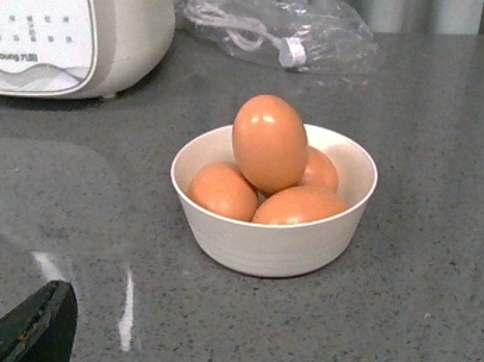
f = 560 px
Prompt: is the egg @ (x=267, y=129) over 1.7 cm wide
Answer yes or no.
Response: yes

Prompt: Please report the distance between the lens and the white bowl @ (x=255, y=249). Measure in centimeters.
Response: 29.0 cm

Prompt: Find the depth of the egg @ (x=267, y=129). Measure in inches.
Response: 11.9 in

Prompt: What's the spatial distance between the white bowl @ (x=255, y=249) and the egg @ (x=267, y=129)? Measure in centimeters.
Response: 6.5 cm

